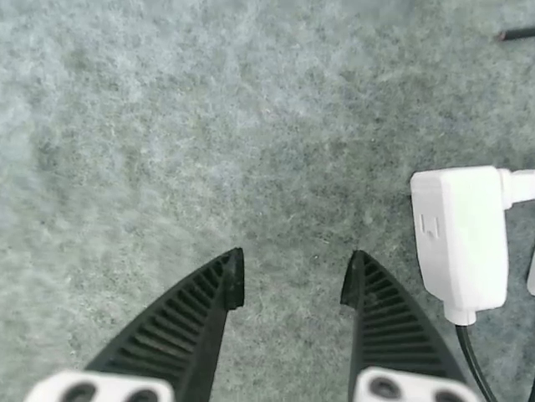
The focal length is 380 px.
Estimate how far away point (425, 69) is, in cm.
15.6
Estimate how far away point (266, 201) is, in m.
0.155
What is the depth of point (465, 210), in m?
0.129
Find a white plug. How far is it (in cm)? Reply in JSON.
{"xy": [460, 203], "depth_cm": 12.8}
